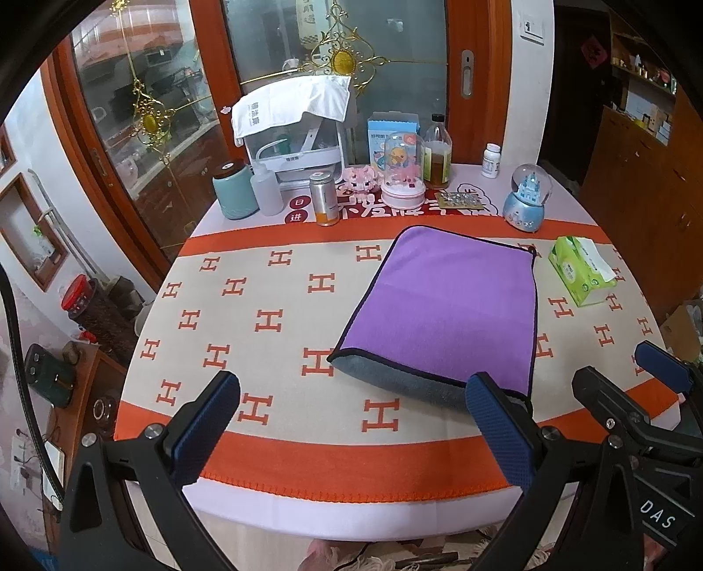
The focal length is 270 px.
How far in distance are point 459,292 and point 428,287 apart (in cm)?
5.4

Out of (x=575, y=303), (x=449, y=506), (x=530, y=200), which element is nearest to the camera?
(x=449, y=506)

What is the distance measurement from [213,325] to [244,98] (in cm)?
56.1

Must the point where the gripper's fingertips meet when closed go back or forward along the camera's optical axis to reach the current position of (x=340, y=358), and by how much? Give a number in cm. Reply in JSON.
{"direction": "forward", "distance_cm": 22.9}

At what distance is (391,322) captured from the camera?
0.409m

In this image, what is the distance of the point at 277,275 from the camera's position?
500 millimetres

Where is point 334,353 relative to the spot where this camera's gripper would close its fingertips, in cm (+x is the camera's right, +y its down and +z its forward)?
(-2.1, 4.1, 23.1)

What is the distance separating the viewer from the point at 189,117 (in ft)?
2.131

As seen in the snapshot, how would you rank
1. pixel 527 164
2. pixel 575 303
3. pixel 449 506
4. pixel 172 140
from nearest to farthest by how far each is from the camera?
pixel 449 506, pixel 575 303, pixel 527 164, pixel 172 140

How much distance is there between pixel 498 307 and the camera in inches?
15.82

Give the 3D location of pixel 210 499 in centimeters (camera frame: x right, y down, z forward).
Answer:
(-19.3, 27.9, 25.8)

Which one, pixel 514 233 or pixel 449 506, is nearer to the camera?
pixel 449 506

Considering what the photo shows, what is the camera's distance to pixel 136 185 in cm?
83.2

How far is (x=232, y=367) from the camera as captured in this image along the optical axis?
389 mm

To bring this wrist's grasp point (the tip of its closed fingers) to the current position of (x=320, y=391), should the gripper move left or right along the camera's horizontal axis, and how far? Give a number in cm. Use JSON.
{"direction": "left", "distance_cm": 4.1}

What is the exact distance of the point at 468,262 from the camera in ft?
1.527

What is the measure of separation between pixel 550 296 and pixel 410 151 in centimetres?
43.9

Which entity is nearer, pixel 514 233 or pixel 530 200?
pixel 530 200

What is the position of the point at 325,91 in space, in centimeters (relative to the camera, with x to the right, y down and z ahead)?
(-5.5, -47.0, 48.4)

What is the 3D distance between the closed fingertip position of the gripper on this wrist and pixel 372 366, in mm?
225

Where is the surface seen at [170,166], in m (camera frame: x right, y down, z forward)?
(-0.697, -0.508, 0.788)

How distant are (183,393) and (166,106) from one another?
92.5 centimetres

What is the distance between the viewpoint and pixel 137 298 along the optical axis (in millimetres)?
1288

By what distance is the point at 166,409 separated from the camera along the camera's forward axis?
13.58 inches

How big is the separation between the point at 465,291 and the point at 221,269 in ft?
1.581

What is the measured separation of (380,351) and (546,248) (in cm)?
44.7

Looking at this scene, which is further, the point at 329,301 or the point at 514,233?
the point at 514,233
